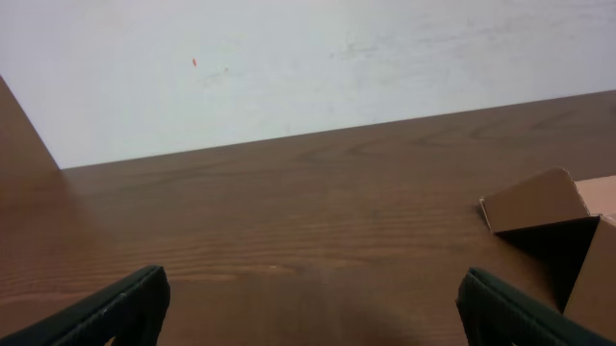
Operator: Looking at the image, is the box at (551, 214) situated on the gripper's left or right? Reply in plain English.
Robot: For alignment with the box at (551, 214), the direction of travel is right.
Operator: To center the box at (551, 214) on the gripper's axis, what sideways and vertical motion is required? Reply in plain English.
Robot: The sideways and vertical offset from the gripper's axis to the box at (551, 214) is 188mm to the right and 63mm down.
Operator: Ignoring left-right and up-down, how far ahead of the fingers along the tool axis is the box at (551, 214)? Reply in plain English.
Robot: The approach depth from the fingertips to the box at (551, 214) is about 132mm.
